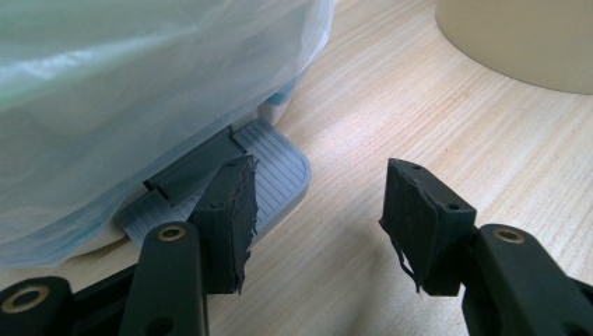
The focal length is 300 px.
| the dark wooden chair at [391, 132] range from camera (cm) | not in this picture |
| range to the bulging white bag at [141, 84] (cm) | 6.7 |
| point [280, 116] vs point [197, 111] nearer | point [197, 111] |
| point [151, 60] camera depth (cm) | 6.4 |
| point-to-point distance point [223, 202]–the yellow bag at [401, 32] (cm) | no yellow bag in this image |
